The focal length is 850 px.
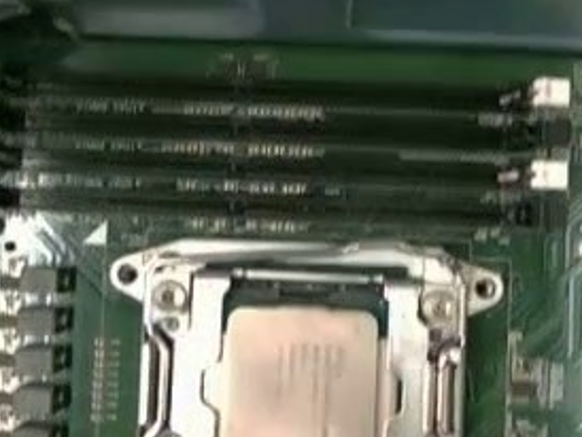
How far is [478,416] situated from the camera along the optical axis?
8.64 inches

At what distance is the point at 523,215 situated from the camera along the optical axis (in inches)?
8.30

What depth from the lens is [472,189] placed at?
0.22 meters

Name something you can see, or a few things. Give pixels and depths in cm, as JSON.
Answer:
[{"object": "closed cpu cover", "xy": [447, 365], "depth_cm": 21.4}]

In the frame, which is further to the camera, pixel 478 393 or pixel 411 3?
pixel 478 393

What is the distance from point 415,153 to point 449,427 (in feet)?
0.23

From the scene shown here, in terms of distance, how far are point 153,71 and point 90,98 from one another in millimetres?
18

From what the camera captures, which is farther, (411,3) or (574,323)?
(574,323)

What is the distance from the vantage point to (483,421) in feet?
0.72

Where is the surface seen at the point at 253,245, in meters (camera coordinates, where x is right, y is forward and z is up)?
(-0.010, 0.222, -0.007)

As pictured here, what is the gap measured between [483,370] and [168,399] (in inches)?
3.23

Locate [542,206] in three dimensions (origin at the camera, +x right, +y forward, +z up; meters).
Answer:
(0.061, 0.204, 0.003)

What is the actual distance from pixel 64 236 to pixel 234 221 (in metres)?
0.04

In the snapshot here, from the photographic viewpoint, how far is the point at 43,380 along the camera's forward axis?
222 mm

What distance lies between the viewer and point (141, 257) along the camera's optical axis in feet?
0.73

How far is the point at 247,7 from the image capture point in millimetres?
201

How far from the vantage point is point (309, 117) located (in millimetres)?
223
